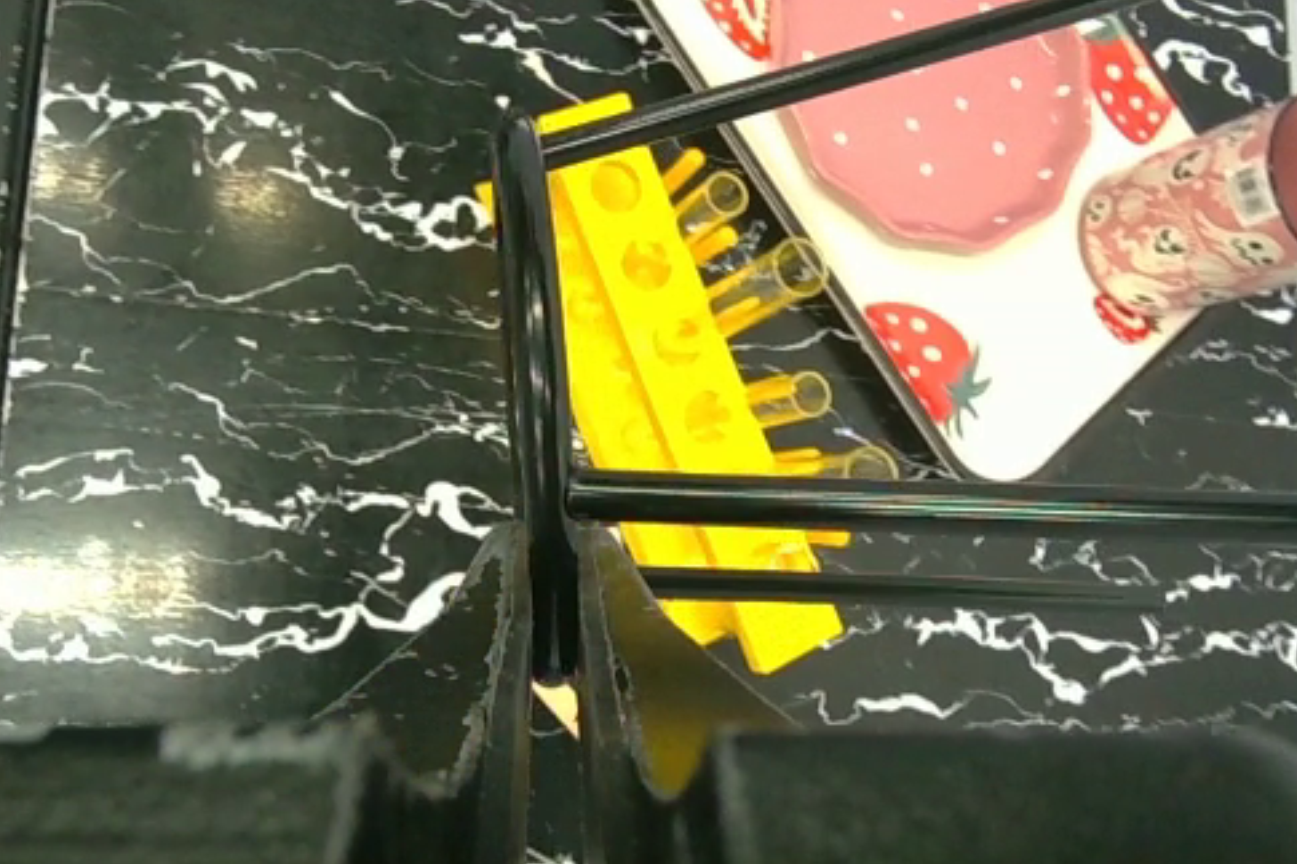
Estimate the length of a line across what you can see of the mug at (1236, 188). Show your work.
Real size ~ 8.0 cm
Edge pixels: (1221, 129), (1262, 290)
Size in pixels = sqrt((1262 - 1221)**2 + (290 - 129)**2) = 166 px
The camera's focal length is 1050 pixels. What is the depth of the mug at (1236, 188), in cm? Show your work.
Distance = focal length * real size / size in pixels = 1050 * 8.0 / 166 = 50.6 cm
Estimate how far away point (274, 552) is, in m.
0.438
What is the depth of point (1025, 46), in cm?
57.2
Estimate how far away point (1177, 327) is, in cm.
58.5
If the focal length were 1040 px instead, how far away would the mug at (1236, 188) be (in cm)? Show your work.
Distance = focal length * real size / size in pixels = 1040 * 8.0 / 166 = 50.1 cm
